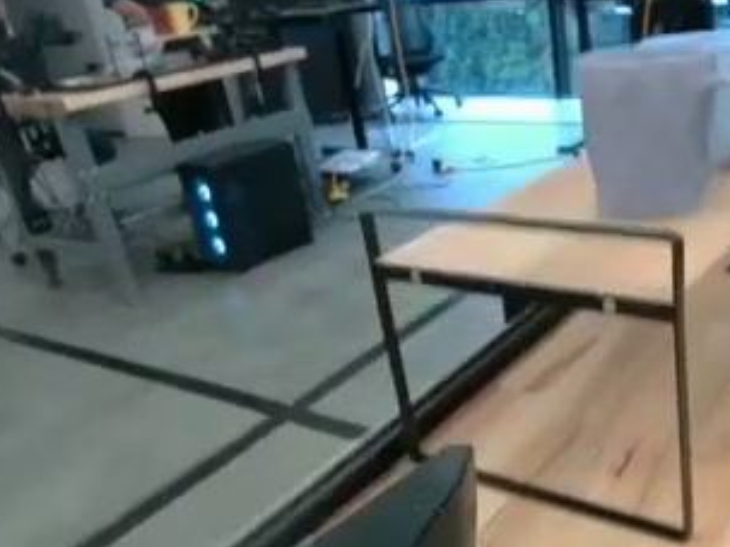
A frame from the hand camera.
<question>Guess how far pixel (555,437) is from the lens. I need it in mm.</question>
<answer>Pixel (555,437) sits about 530 mm away.</answer>
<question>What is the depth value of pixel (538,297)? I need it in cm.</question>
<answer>It's roughly 41.6 cm from the lens.</answer>
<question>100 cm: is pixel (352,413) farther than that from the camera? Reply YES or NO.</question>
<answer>YES.</answer>
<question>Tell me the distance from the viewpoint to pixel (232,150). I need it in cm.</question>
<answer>Estimated at 368.7 cm.</answer>
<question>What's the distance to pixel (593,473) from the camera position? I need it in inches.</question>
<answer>About 19.0 in.</answer>
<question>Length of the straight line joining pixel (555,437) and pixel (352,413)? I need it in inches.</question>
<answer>Looks like 72.1 in.</answer>
